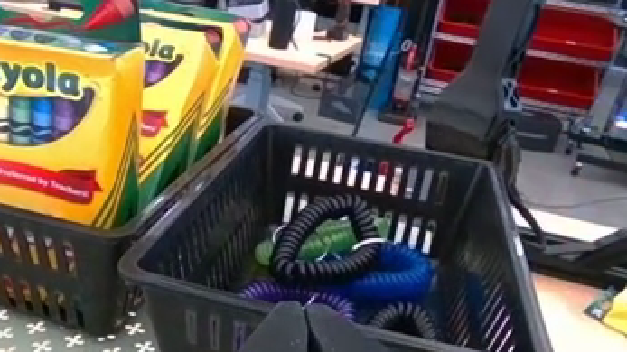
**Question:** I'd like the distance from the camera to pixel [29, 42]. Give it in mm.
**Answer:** It's roughly 174 mm from the lens.

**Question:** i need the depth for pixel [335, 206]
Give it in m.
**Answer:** Roughly 0.264 m from the viewpoint.

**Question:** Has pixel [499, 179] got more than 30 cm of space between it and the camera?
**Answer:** No.

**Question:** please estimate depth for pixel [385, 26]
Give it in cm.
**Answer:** I'd say 350.5 cm.

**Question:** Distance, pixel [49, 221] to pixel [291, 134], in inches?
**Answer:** Best guess: 5.5 in.

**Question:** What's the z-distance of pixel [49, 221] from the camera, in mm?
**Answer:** About 168 mm from the camera.

